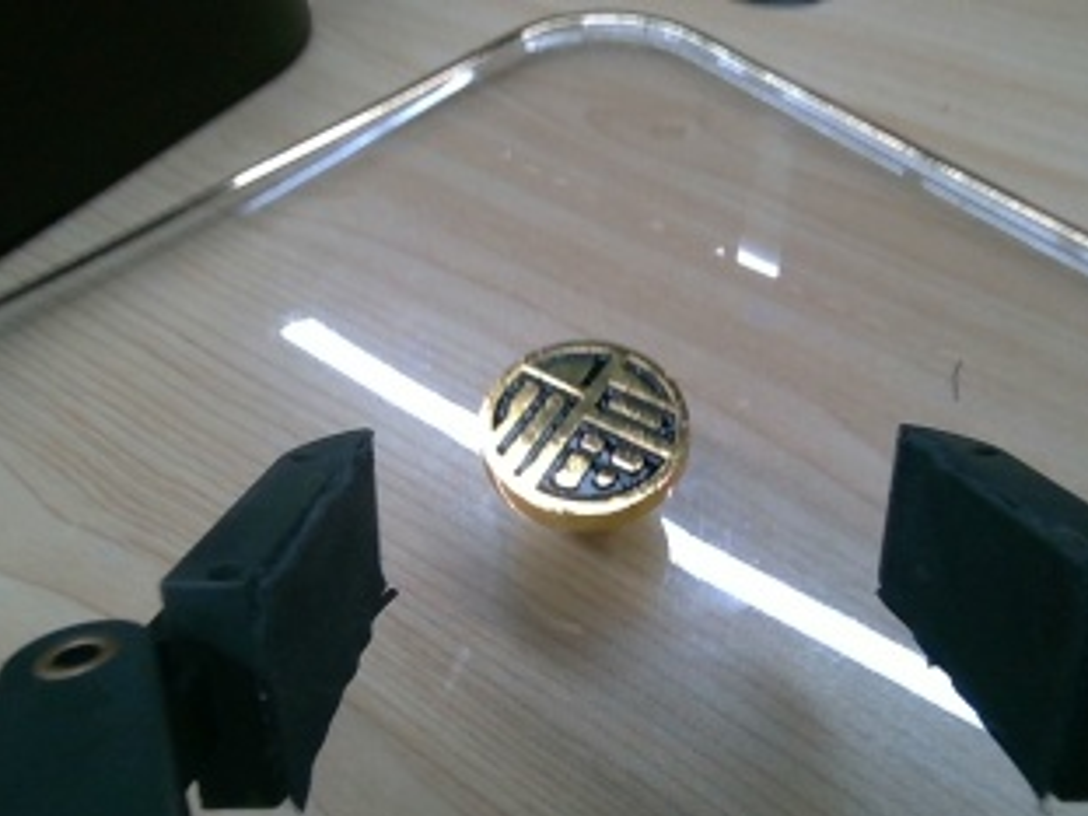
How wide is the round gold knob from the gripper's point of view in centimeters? 3.2cm
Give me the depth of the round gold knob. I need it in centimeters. 11.9cm
